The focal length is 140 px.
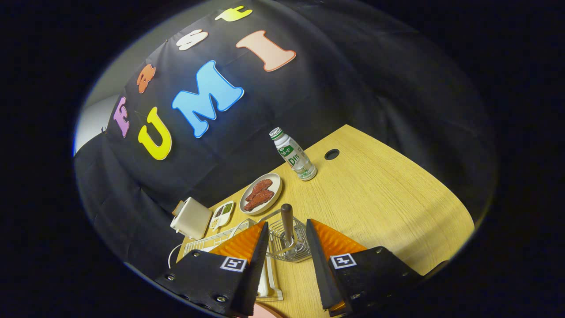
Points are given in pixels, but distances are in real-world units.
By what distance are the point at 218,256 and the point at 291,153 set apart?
0.345 metres

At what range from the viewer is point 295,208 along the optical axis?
378 mm

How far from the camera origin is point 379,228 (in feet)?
0.626

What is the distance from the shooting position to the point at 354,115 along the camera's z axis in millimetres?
599

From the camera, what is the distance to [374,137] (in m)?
0.641

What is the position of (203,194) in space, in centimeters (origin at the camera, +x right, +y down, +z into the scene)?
(-51.3, 21.3, 77.0)

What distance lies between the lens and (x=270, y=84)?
533mm

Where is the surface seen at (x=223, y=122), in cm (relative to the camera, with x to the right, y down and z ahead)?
(-29.2, -22.7, 60.0)

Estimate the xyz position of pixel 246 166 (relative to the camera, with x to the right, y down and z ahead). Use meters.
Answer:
(-0.198, 0.011, 0.705)

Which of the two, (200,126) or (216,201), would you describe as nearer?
(200,126)

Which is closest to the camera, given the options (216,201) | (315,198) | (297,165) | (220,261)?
(220,261)

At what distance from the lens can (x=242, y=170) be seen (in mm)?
714

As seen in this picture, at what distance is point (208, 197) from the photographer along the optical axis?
30.73 inches

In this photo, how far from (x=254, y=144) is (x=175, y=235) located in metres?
1.099

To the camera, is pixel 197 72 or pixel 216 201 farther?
pixel 216 201

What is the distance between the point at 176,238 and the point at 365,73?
67.93 inches

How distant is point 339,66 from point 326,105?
0.233 metres

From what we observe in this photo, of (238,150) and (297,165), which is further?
(238,150)

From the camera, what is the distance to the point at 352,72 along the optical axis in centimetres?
46.3

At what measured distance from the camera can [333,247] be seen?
0.086 m

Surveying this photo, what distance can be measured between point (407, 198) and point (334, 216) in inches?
6.30

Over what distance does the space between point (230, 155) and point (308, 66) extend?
608mm

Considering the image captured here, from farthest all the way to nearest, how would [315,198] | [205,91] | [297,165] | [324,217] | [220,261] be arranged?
[205,91]
[297,165]
[315,198]
[324,217]
[220,261]
